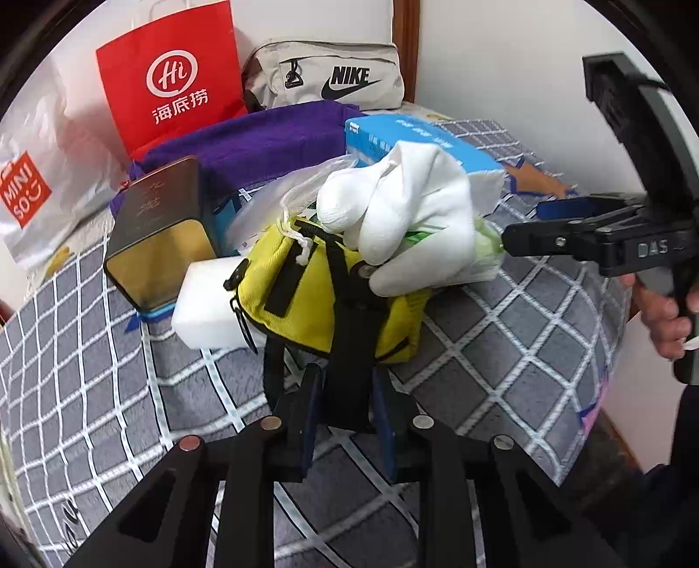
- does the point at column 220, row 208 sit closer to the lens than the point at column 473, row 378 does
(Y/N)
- N
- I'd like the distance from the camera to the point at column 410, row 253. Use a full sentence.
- The camera sees the point at column 410, row 253 at a depth of 0.127 meters.
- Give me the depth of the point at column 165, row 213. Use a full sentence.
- From the viewpoint of this photo, the point at column 165, row 213 is 0.139 meters away.
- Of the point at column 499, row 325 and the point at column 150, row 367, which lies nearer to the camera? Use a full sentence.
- The nearer to the camera, of the point at column 499, row 325 and the point at column 150, row 367, is the point at column 150, row 367.
